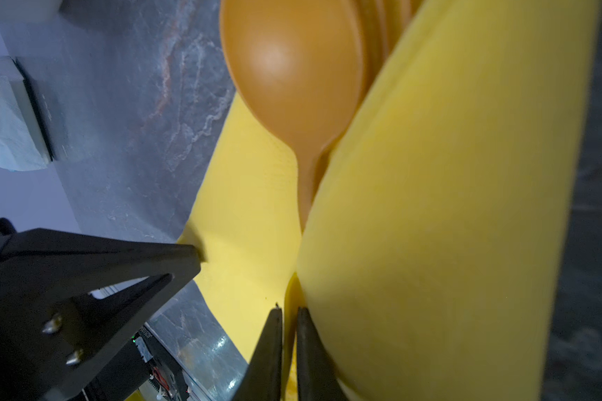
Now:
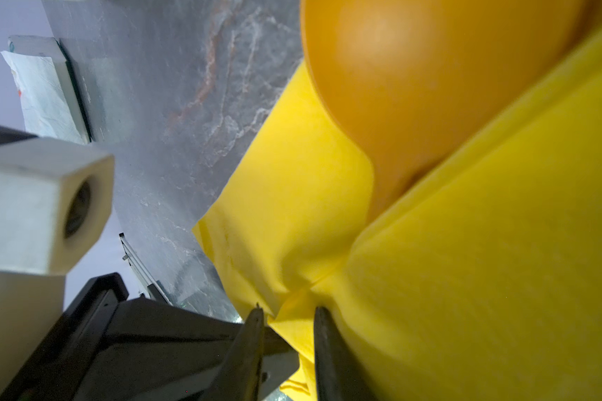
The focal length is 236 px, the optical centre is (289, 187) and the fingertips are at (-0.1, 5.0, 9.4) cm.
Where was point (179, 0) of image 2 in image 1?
[136, 26]
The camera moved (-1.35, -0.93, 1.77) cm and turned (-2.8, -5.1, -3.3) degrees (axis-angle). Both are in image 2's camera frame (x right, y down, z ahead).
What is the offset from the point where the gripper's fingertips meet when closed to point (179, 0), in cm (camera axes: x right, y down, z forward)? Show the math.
Match in image 1: (136, 26)
Lens distortion: small
With the camera's turn undone = (136, 26) rotated by (2.8, 5.1, 3.3) degrees = (169, 9)
Disparity in x = 169 - 179 = -10 px
Pixels from centre = 169 - 289 = -120 px
Depth = (focal length * move right - pixels from centre * move ahead) / disparity = (236 * (-1.35) - (-120) * 1.77) / (-10) = (-318.6 - (-212.4)) / (-10) = -106.2 / (-10) = 10.6 cm
Right of the camera: about -5.0 cm
Down from the camera: about -7.9 cm
From the fingertips = (right, down, depth) - fingertips = (-5.0, -7.9, 10.6) - (-0.1, 5.0, 9.4) = (-4.9, -12.9, 1.2) cm
Would the fingertips close on that exact spot? no
